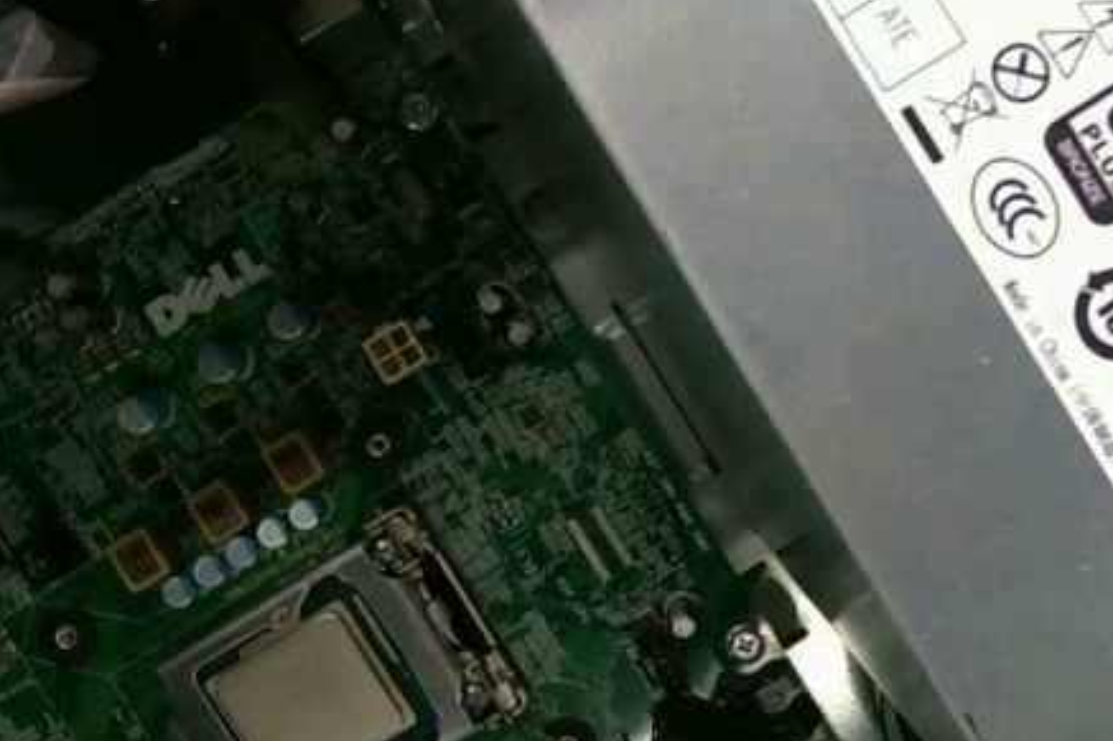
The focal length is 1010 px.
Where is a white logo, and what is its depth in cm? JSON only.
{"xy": [220, 286], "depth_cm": 21.1}
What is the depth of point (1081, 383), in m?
0.075
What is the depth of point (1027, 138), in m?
0.075
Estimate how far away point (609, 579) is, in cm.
21.5
